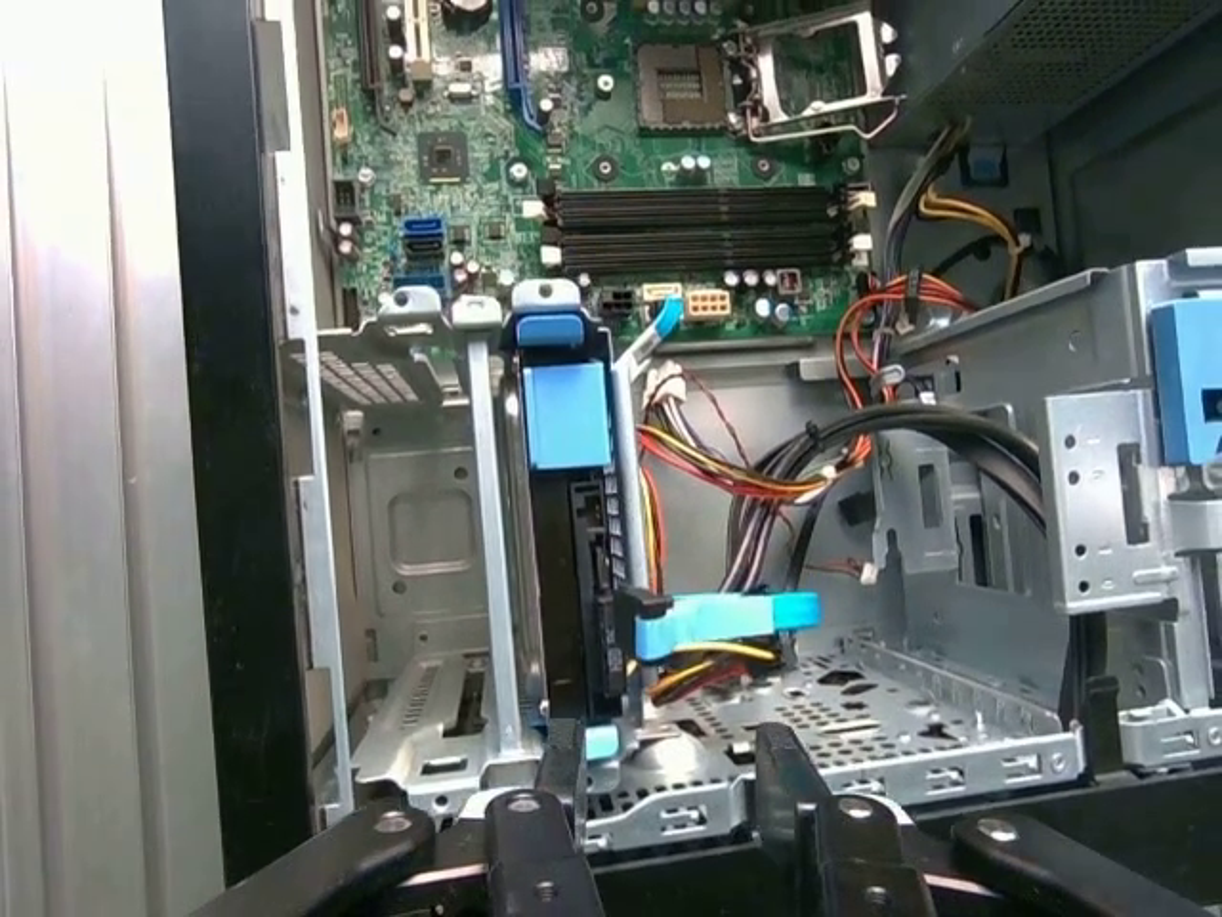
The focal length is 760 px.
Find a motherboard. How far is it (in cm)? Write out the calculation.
Position in the image: (520, 138)
Edge pixels: (333, 171), (860, 171)
Size in the image = 860 - 333 = 527 px
Physical size: about 24.3 cm
Depth = focal length * physical size / size in the image = 760 * 24.3 / 527 = 35.0 cm
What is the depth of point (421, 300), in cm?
18.9
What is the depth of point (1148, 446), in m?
0.213
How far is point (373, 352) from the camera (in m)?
0.215
